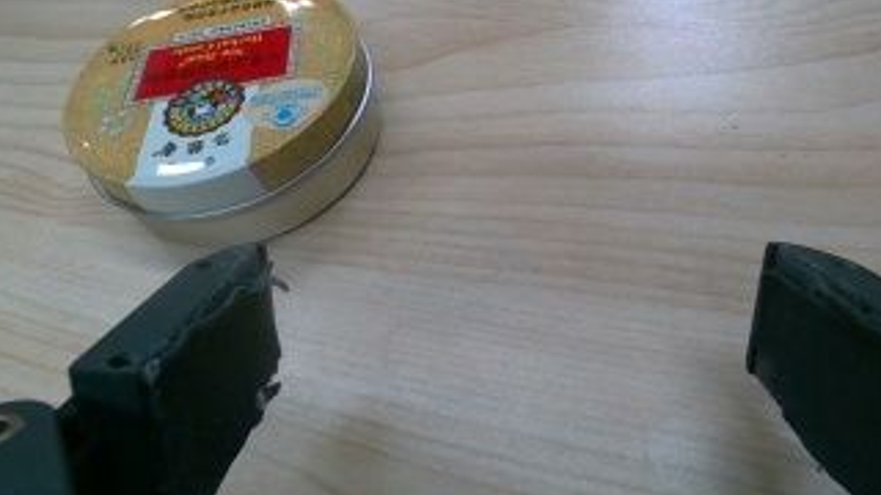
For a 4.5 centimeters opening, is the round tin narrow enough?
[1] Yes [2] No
[2]
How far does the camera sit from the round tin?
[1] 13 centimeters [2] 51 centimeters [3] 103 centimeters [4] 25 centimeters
[1]
